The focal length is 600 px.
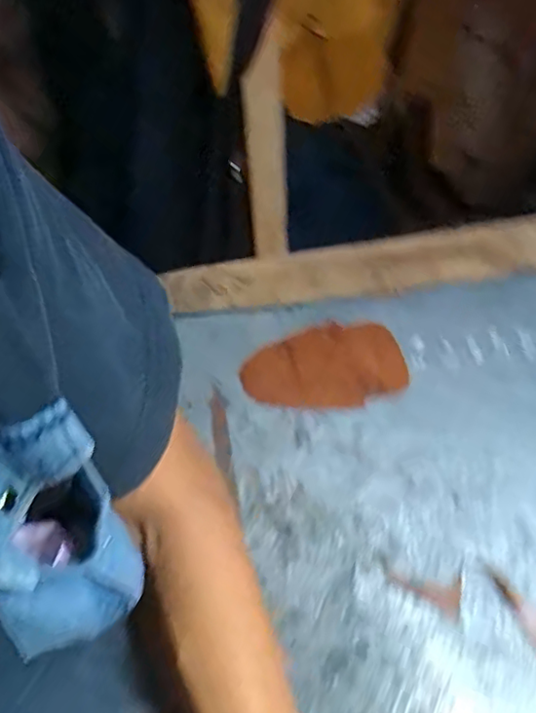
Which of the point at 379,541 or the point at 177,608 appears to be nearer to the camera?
the point at 177,608

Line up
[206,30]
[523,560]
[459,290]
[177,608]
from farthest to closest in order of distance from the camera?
[206,30]
[459,290]
[523,560]
[177,608]

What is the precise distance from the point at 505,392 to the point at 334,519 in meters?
0.219

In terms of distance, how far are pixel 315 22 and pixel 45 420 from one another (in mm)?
1191

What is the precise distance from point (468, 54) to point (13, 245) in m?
1.353

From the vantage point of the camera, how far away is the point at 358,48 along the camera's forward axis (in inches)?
48.06

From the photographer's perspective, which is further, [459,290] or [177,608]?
[459,290]

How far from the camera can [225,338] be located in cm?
64.0

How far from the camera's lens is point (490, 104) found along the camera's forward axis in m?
1.395

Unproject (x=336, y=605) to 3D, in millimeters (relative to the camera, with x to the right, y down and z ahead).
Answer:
(54, 194, 487)

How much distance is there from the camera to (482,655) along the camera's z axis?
0.469m

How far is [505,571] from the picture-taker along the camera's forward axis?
505 millimetres

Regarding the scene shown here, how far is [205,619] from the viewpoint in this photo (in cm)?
31.2

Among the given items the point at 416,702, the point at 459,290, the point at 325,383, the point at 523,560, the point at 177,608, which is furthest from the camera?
the point at 459,290

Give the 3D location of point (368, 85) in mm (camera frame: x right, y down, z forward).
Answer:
(226, -607, 1307)

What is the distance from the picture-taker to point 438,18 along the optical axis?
1.220 m

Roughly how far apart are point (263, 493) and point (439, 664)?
0.188 meters

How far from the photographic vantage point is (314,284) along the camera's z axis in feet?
2.332

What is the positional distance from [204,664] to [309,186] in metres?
1.220

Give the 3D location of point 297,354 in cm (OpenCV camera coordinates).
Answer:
(3.1, -0.3, 63.4)

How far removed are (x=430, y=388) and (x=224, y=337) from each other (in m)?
0.217

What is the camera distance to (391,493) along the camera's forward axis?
54.0 cm

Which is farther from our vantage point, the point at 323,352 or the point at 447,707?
the point at 323,352
